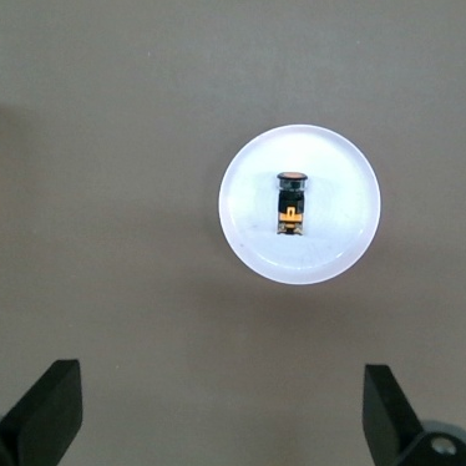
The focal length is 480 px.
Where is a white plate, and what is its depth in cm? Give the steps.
Pixel: (343, 191)
Endpoints: (219, 204), (379, 204)
Span in the image = 379 - 219 = 160 px
Physical span ≈ 18.5 cm
Distance = focal length × physical span / span in the image = 480 × 18.5 / 160 = 55.5 cm
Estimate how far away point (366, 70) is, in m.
0.552
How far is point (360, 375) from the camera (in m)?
0.596
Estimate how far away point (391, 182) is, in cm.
56.5
